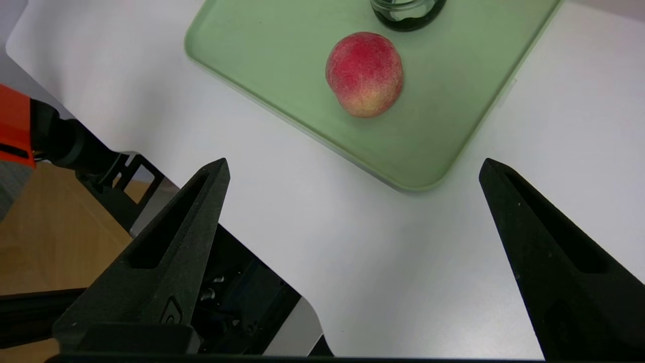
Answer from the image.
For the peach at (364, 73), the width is 6.7 cm.
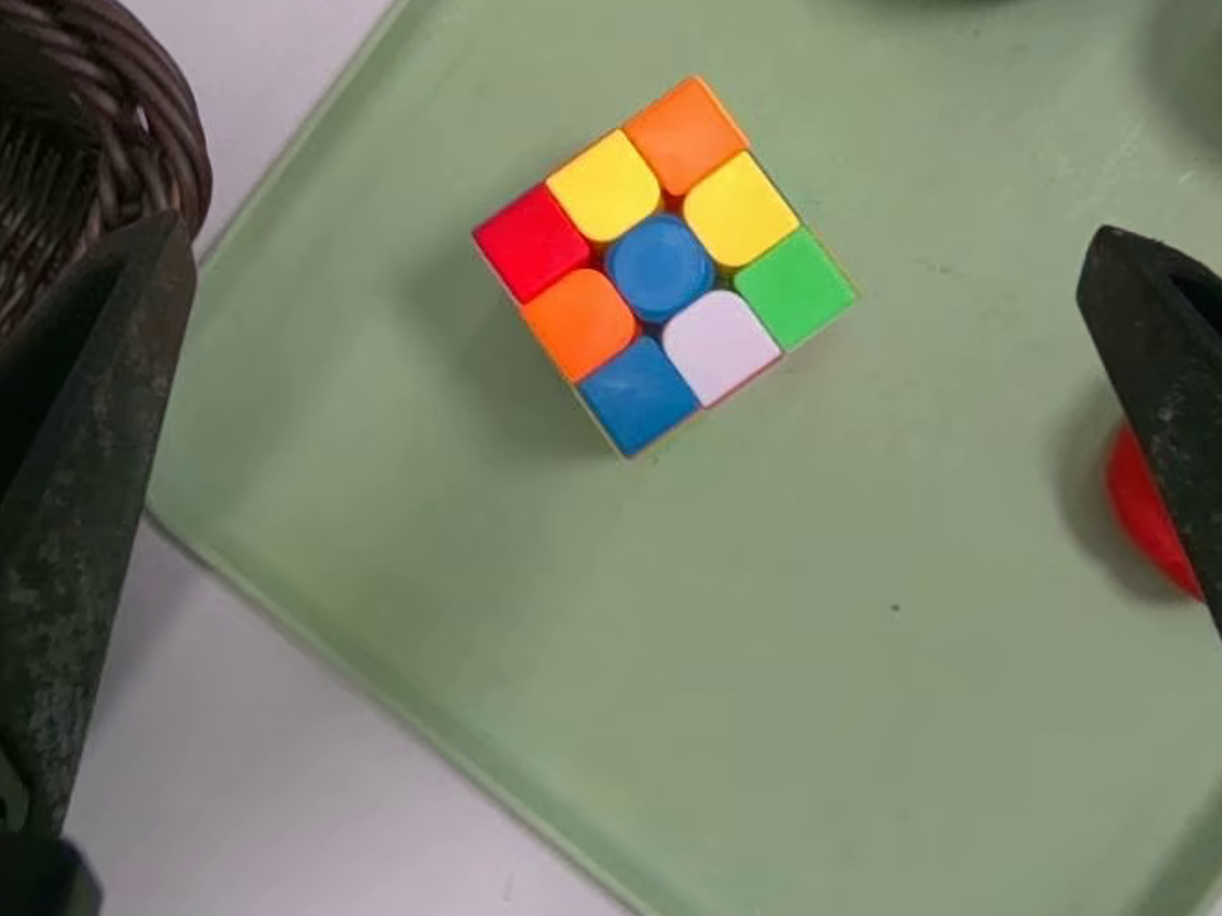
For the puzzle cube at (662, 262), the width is 5.5 cm.
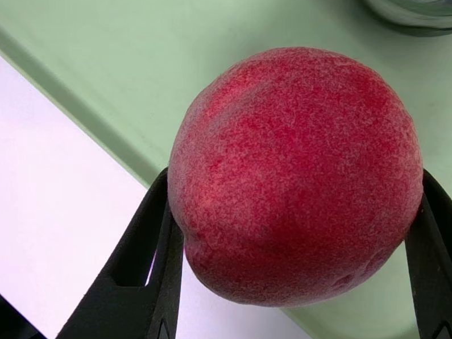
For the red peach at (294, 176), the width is 6.5 cm.
